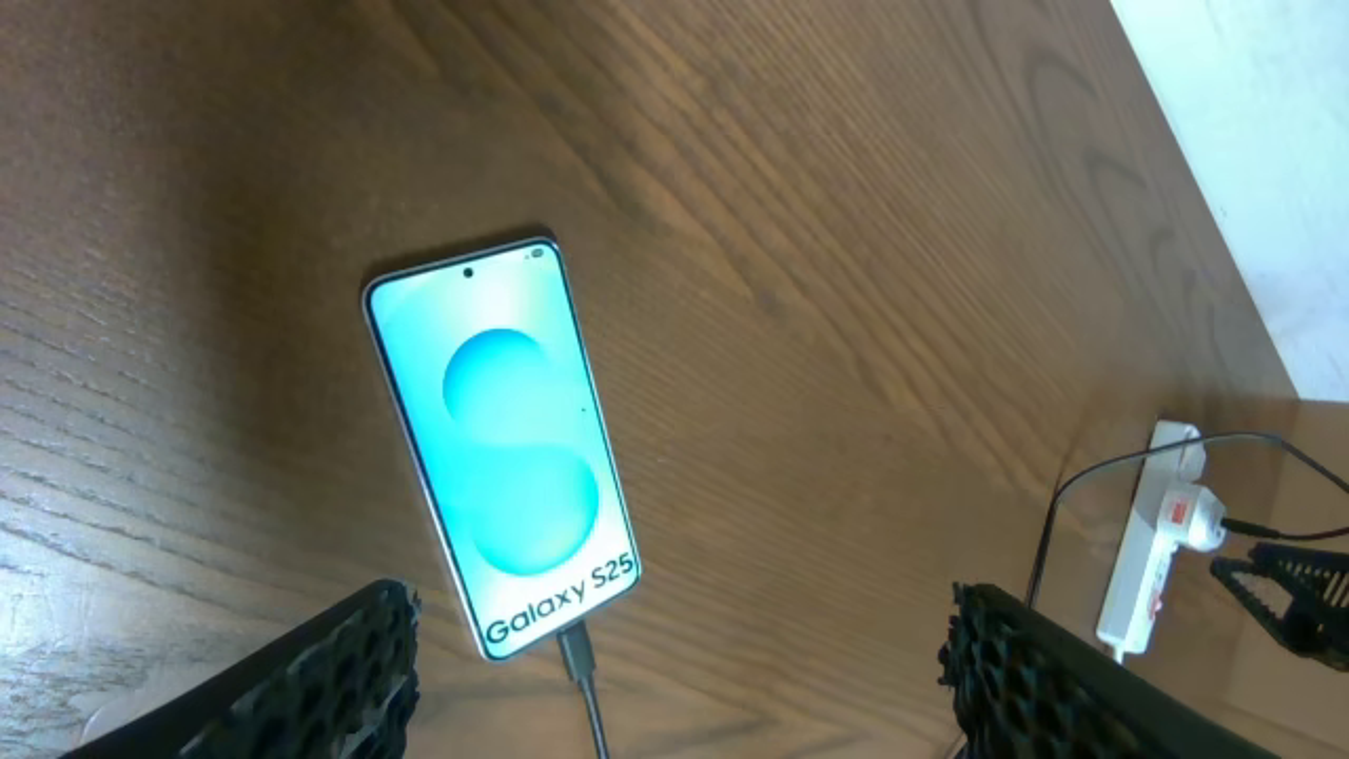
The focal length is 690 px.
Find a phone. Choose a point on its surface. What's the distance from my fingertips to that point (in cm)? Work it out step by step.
Where the fingertips would meet: pixel (673, 623), depth ≈ 9.5 cm
Phone: pixel (471, 317), depth ≈ 23.0 cm
Forward = object depth - fingertip depth = 23.0 - 9.5 = 13.5 cm
Right of the fingertips ≈ -6.9 cm
Down from the fingertips ≈ -5.5 cm
Distance = √(forward² + right² + down²) = √(13.5² + (-6.9)² + (-5.5)²) = 16.1 cm
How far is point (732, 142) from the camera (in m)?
0.298
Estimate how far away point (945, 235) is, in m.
0.396
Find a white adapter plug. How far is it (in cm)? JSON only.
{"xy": [1177, 509], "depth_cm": 56.6}
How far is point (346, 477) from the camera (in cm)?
22.0
